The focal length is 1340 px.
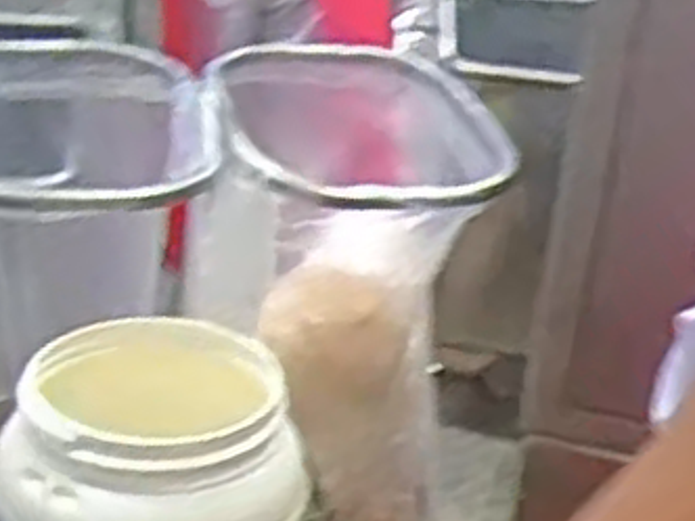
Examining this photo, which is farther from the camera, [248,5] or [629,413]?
[248,5]

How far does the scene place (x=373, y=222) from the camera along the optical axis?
1381 mm

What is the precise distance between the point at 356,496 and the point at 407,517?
2.87 inches

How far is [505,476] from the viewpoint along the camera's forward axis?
2.25m

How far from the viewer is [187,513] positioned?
1.02 meters

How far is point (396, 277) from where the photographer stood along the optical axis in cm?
143.0

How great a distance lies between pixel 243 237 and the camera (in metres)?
1.36

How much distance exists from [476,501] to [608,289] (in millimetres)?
1358

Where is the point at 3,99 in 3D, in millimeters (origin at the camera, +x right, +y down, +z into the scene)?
(-364, -170, 1393)

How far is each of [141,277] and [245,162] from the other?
31.8 cm

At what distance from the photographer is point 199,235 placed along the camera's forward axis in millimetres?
1323

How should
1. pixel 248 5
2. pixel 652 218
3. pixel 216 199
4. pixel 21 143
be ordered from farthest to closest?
1. pixel 248 5
2. pixel 21 143
3. pixel 216 199
4. pixel 652 218

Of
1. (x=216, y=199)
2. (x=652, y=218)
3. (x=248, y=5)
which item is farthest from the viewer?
(x=248, y=5)

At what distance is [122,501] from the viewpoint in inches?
39.76

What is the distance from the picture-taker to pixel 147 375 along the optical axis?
47.74 inches

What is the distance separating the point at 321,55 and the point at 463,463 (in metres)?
0.88

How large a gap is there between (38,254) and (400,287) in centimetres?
40.6

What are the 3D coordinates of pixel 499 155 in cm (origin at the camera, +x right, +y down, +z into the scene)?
(15.9, -11.0, 142.7)

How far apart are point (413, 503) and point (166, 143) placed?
517 mm

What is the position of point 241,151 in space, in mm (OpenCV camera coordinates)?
(-104, -107, 1311)

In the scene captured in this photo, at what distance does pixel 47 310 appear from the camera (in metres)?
1.55

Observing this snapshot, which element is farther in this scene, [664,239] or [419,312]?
[419,312]

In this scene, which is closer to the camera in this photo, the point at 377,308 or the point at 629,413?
the point at 629,413
